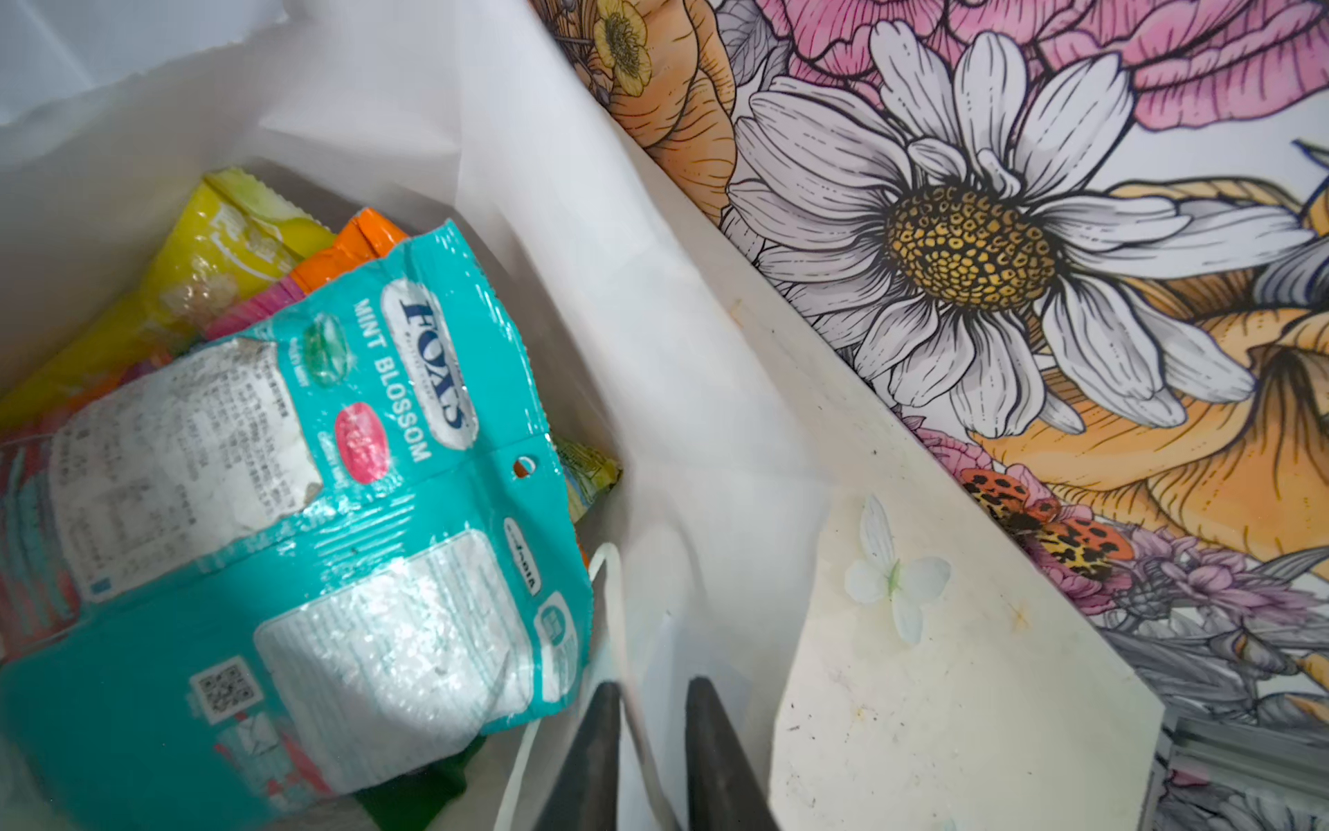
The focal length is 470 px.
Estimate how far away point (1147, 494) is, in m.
0.345
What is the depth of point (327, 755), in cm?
13.4
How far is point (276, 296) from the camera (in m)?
0.148
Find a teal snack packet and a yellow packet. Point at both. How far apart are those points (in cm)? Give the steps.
Teal snack packet: pixel (297, 595), depth ≈ 13.0 cm
Yellow packet: pixel (242, 235), depth ≈ 14.7 cm
Difference across the image ≈ 10.6 cm
Depth difference = 14.7 − 13.0 = 1.7 cm
Straight-line distance = √(difference across the image² + depth difference²) = √(10.6² + 1.7²) = 10.7 cm
